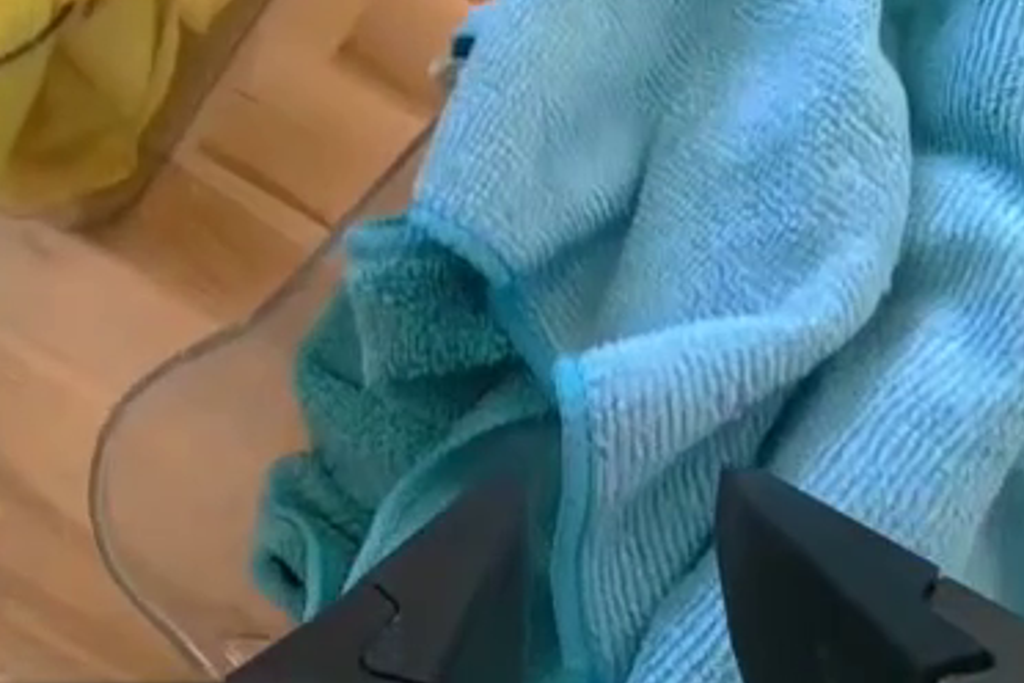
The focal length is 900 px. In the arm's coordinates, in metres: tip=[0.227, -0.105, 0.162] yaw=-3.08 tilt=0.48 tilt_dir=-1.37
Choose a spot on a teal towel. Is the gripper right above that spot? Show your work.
Teal towel: at (896, 265)
Where the gripper would land: (630, 494)
Error right in the picture ≈ 0.044 m
Error up in the picture ≈ 0.037 m
Picture right, in the arm's axes = (cos(yaw), sin(yaw)) = (cos(-3.08), sin(-3.08)) = (-0.998, -0.062)
Picture up, in the arm's axes = (-sin(yaw), cos(yaw)) = (0.062, -0.998)
Move = error right * picture right + error up * picture up = 0.044 * (-0.998, -0.062) + 0.037 * (0.062, -0.998) = (-0.042, -0.040) m
New position = tip + move = (0.227, -0.105) + (-0.042, -0.040) = (0.185, -0.145) m
Length of the move = sqrt((-0.042)^2 + (-0.040)^2) = 0.058 m
Lined up (within 0.02 m)? 0.058 >= 0.02, so no
